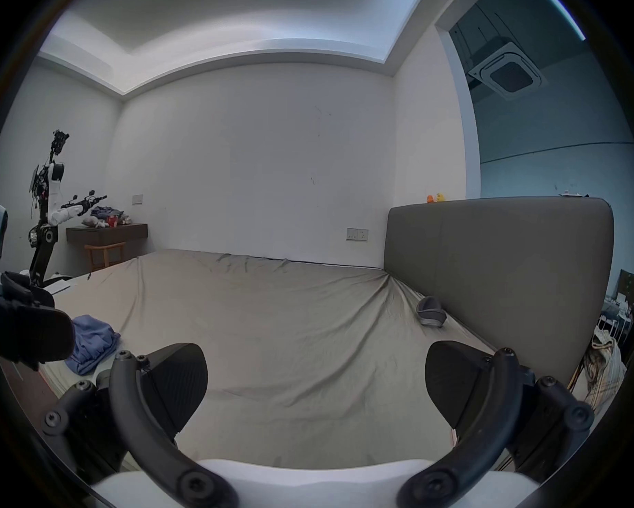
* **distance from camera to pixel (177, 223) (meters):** 1.48
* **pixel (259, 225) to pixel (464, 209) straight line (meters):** 1.39
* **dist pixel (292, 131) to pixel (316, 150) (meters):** 0.27
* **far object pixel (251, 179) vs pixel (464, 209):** pixel (251, 179)
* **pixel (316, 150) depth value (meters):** 1.43
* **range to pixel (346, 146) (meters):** 1.43
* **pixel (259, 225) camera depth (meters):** 1.52
